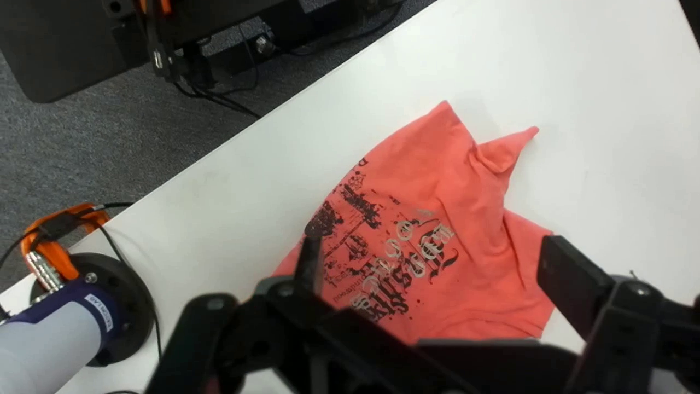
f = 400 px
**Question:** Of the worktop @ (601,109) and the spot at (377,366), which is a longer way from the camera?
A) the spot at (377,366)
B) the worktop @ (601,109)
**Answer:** B

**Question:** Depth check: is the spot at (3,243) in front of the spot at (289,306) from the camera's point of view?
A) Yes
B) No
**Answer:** B

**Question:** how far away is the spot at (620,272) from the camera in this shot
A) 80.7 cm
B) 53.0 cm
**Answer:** B

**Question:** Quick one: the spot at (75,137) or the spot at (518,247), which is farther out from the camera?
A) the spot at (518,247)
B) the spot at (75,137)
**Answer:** B

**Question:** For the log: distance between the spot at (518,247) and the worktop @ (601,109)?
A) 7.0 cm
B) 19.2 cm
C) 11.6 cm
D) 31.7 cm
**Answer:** B

